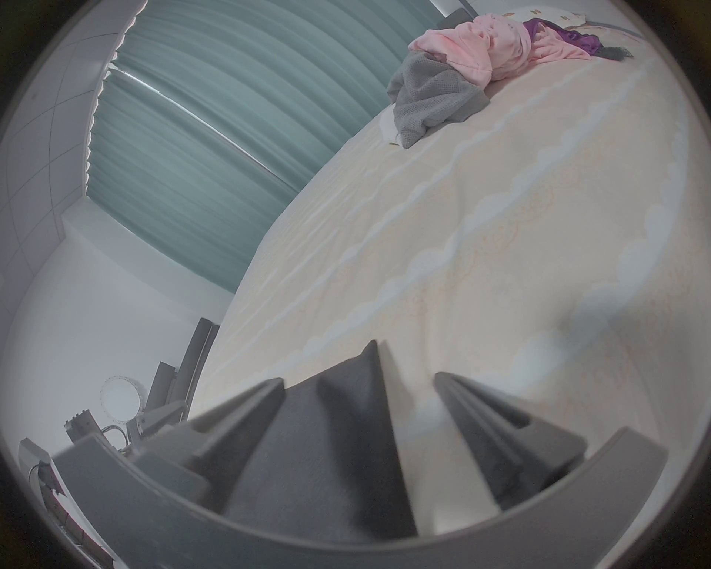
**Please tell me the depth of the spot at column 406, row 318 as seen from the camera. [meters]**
0.106 m

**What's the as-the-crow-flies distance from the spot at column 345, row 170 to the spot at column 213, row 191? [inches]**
63.3 in

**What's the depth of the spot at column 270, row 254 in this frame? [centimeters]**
59.2 cm

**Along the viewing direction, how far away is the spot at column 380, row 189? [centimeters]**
22.0 cm

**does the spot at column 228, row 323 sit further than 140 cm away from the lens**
no

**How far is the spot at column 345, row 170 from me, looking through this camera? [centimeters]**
44.1 cm

